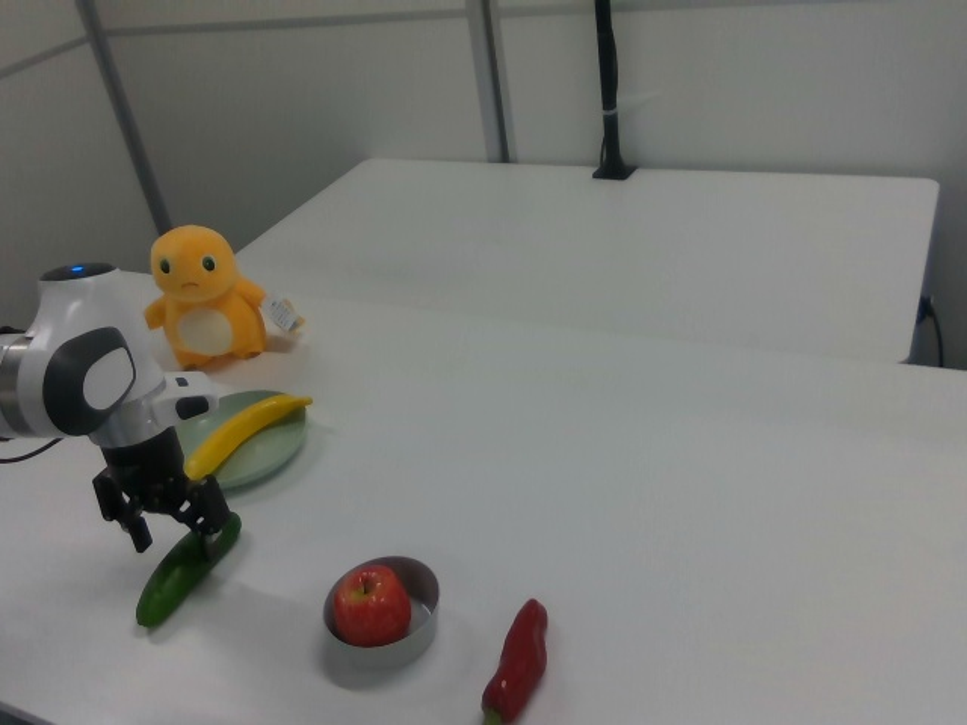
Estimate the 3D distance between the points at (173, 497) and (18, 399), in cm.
23.0
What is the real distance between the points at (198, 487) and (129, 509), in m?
0.101
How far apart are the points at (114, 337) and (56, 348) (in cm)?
5.9
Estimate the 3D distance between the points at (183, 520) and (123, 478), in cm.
8.0
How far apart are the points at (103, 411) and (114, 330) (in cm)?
8.2
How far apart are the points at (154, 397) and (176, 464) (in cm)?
8.6
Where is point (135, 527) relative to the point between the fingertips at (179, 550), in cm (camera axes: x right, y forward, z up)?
-4.7, -0.6, 2.7
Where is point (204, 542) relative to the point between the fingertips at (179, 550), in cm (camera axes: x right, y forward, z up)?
4.0, -3.6, 1.6
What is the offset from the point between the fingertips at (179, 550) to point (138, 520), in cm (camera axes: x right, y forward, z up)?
-4.6, 0.0, 3.4
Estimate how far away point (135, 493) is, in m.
0.985
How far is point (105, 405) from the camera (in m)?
0.829
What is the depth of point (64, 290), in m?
0.842
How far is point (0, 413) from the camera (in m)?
0.801
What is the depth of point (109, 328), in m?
0.857
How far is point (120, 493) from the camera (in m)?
1.030
